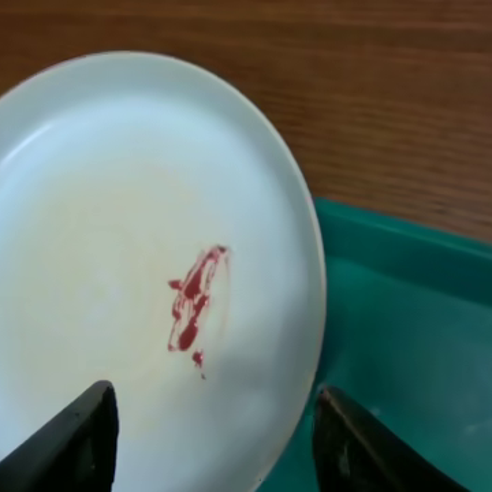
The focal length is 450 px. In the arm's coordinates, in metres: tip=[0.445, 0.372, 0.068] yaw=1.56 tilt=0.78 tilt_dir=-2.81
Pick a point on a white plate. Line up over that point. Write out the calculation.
White plate: at (122, 170)
Where the gripper would land: (271, 396)
Error right in the image ≈ -0.060 m
Error up in the image ≈ 0.091 m
Image right, in the arm's axes = (cos(yaw), sin(yaw)) = (cos(1.56), sin(1.56)) = (0.011, 1.000)
Image up, in the arm's axes = (-sin(yaw), cos(yaw)) = (-1.000, 0.011)
Move = error right × image right + error up × image up = -0.060 × (0.011, 1.000) + 0.091 × (-1.000, 0.011) = (-0.092, -0.059) m
Goal = tip + move = (0.445, 0.372) + (-0.092, -0.059) = (0.353, 0.313) m
Length of the move = √((-0.092)² + (-0.059)²) = 0.109 m
Already lined up (within 0.02 m)? 0.109 ≥ 0.02, so no
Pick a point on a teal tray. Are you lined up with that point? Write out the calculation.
Teal tray: at (477, 328)
Where the gripper would land: (271, 396)
Error right in the image ≈ 0.068 m
Error up in the image ≈ 0.022 m
Image right, in the arm's axes = (cos(yaw), sin(yaw)) = (cos(1.56), sin(1.56)) = (0.011, 1.000)
Image up, in the arm's axes = (-sin(yaw), cos(yaw)) = (-1.000, 0.011)
Move = error right × image right + error up × image up = 0.068 × (0.011, 1.000) + 0.022 × (-1.000, 0.011) = (-0.021, 0.068) m
Goal = tip + move = (0.445, 0.372) + (-0.021, 0.068) = (0.424, 0.440) m
Length of the move = √((-0.021)² + 0.068²) = 0.071 m
Lined up (within 0.02 m)? 0.071 ≥ 0.02, so no
